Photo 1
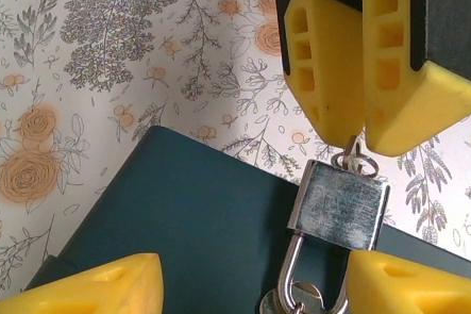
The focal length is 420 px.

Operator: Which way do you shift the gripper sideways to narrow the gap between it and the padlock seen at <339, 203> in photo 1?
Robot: Right.
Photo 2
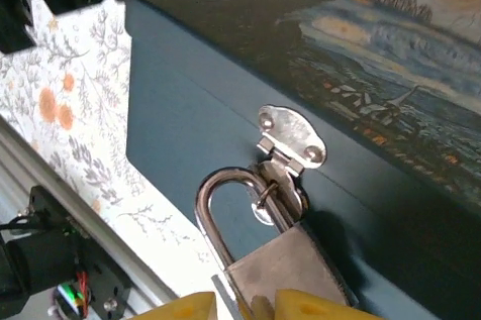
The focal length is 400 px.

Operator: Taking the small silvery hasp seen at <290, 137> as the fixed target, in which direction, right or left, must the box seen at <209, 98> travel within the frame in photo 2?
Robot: Right.
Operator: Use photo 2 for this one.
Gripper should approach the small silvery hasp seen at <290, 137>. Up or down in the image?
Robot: Up.
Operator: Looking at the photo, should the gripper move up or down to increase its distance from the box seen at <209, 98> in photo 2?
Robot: Down.
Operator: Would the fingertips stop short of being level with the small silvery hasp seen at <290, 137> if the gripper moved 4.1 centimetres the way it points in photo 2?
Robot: No.
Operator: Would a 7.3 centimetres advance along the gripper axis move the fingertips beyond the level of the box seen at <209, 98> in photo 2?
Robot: Yes.
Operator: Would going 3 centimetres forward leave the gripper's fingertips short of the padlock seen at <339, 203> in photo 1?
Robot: Yes.
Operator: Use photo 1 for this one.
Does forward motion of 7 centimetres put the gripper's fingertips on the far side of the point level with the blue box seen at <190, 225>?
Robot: Yes.
